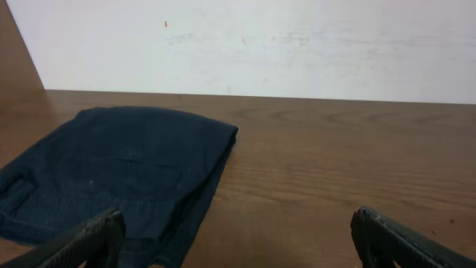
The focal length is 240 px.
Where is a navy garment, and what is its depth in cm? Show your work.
Location: (132, 159)
Opposite edges: (19, 156), (209, 203)
Size in the image = sqrt((209 - 19)^2 + (203 - 156)^2) = 196 px
True size: about 24.8 cm
Distance from the camera = focal length * true size / size in the image = 240 * 24.8 / 196 = 30.4 cm
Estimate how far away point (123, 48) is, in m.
0.555
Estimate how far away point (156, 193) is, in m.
0.277
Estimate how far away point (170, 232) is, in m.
0.261
